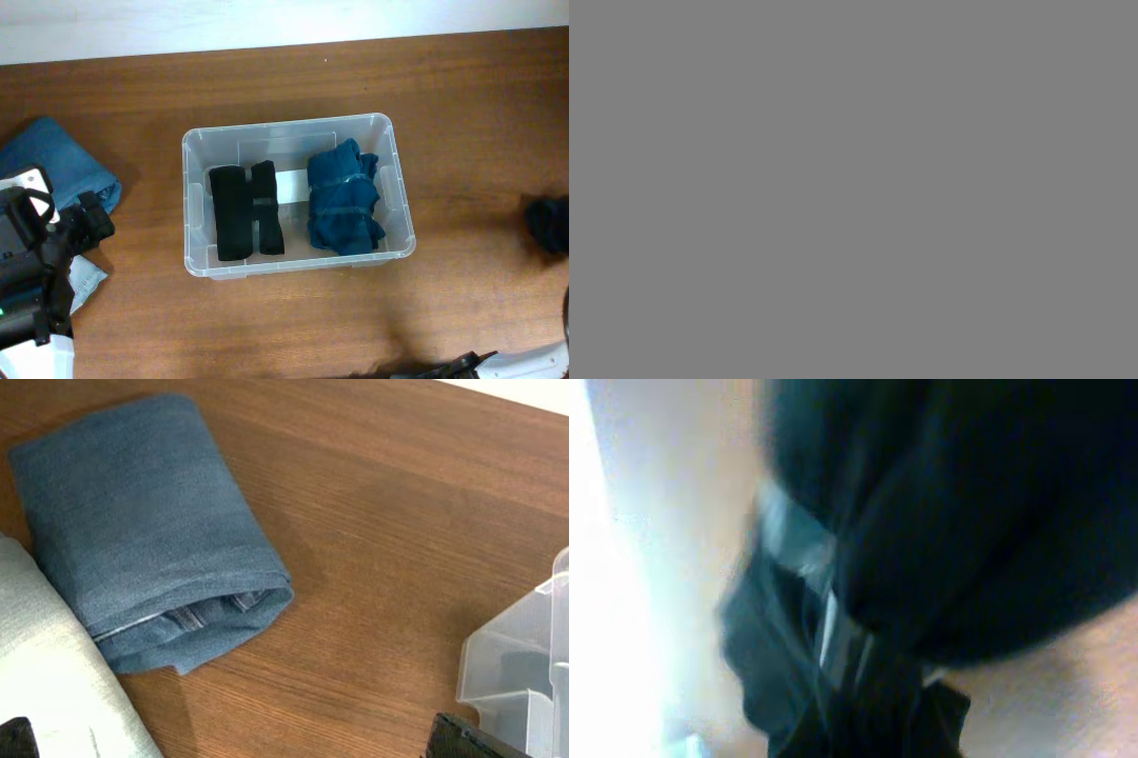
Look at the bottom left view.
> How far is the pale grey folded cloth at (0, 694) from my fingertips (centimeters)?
25.2
